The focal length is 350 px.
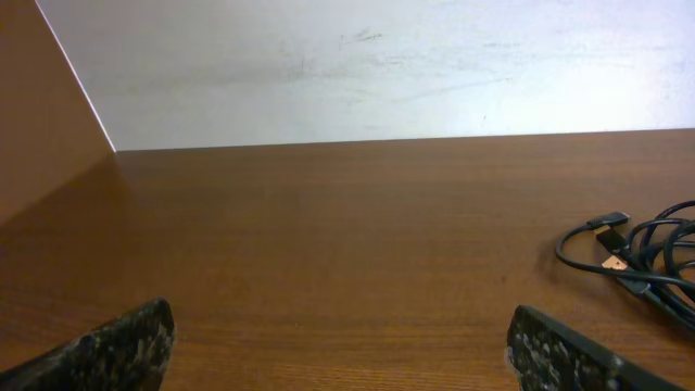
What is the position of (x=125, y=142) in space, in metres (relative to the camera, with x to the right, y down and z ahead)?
(-0.445, -0.107, 0.699)

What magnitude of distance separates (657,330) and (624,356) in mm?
42

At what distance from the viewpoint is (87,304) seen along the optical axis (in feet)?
1.152

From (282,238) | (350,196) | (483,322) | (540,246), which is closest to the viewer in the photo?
(483,322)

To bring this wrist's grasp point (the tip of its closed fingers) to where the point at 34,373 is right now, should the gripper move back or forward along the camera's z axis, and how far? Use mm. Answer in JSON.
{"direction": "back", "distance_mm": 37}

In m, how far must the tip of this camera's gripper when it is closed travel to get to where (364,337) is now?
0.212

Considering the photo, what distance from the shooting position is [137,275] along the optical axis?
38.1 centimetres

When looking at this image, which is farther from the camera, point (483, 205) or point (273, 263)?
point (483, 205)

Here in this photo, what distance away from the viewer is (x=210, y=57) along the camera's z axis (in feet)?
1.933

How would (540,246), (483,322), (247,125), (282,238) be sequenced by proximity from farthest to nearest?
1. (247,125)
2. (282,238)
3. (540,246)
4. (483,322)

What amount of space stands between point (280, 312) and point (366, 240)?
12.6cm

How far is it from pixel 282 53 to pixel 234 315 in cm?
42.4

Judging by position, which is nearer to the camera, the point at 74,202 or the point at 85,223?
the point at 85,223

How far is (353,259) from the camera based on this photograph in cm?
37.3

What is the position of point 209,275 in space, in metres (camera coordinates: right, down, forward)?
(-0.148, 0.083, 0.372)

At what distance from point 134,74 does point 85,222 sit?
28.5cm

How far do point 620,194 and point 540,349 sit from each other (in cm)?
44.9

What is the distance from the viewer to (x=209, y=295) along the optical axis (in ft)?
1.134

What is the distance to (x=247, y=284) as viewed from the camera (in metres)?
0.355

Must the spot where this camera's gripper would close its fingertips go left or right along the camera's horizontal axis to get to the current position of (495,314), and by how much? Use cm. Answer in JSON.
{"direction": "right", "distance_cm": 12.5}

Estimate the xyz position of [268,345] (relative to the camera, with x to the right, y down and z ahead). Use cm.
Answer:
(-6.6, 12.3, 29.0)

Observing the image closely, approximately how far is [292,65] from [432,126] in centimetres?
25.8

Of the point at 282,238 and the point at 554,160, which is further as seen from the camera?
the point at 554,160

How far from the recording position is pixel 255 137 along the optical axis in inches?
25.98

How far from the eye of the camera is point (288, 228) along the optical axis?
0.430 meters

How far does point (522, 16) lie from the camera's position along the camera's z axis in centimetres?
50.5

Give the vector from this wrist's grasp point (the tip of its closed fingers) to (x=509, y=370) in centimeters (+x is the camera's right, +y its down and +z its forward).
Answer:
(11.8, 9.3, 15.8)
